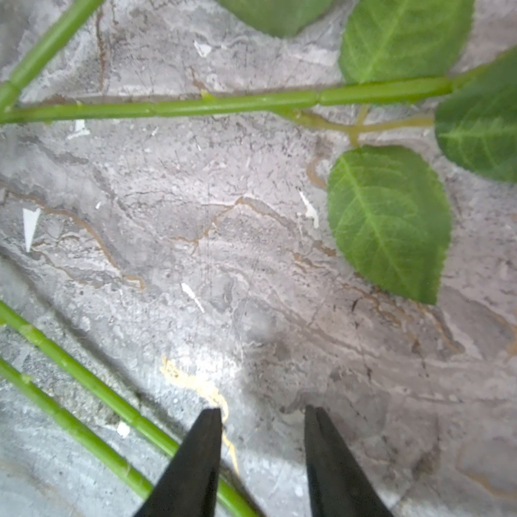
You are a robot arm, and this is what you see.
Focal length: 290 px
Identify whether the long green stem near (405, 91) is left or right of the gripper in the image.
right
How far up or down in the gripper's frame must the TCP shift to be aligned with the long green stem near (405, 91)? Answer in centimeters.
up by 9.0 centimetres
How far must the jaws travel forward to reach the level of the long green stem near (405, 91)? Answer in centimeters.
3.7 centimetres
